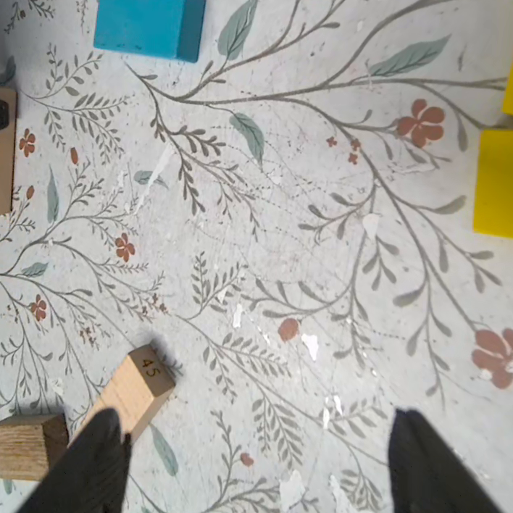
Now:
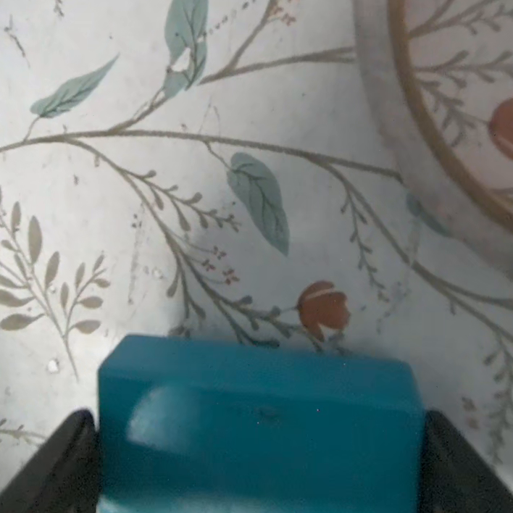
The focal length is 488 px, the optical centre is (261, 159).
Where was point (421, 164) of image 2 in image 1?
out of view
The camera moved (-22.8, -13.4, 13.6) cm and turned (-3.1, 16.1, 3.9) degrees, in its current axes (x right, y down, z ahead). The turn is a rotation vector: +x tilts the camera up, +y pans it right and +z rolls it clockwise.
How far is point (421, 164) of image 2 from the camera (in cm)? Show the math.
Match in image 1: out of view, so can't triangulate
Depth by eye ≈ 7.7 cm
